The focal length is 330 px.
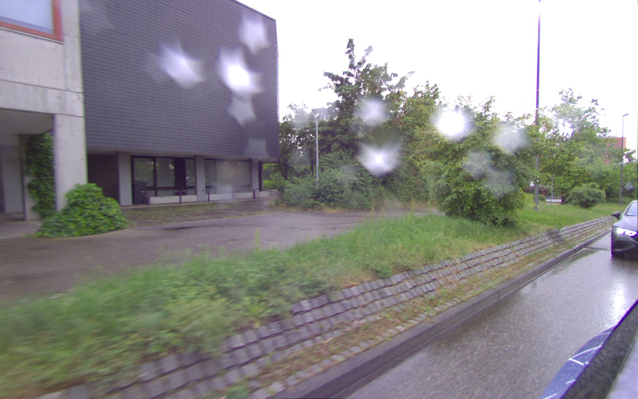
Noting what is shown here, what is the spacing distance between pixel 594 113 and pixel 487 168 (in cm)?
4793

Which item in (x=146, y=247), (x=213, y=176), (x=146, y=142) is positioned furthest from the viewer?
(x=213, y=176)

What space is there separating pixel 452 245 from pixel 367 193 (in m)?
8.98

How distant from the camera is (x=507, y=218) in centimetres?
869

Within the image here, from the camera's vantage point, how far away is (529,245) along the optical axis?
786 centimetres

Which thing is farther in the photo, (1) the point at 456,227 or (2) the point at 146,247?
(1) the point at 456,227

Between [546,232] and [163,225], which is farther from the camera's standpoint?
[546,232]

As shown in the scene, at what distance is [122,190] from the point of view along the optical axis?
1490cm

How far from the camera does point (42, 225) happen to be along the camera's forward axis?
6.81 metres

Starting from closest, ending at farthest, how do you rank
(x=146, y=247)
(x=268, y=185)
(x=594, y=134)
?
(x=146, y=247)
(x=268, y=185)
(x=594, y=134)

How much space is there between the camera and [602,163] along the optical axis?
1506 inches

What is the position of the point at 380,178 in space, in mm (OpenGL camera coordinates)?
(3463, 858, -17253)

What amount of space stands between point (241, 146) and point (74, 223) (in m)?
11.2

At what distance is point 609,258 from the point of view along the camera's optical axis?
26.7ft

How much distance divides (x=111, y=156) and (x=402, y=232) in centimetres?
1621

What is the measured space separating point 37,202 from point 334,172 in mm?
9761

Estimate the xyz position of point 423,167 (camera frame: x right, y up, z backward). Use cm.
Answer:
(302, 76, -914)

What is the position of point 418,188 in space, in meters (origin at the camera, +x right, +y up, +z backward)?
(6.24, 0.45, -19.87)

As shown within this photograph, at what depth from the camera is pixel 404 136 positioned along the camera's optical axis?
1669 cm

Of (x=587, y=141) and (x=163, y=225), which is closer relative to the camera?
(x=163, y=225)

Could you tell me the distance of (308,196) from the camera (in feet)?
44.0

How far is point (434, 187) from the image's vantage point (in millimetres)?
9537

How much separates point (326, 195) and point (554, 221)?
7.73 m
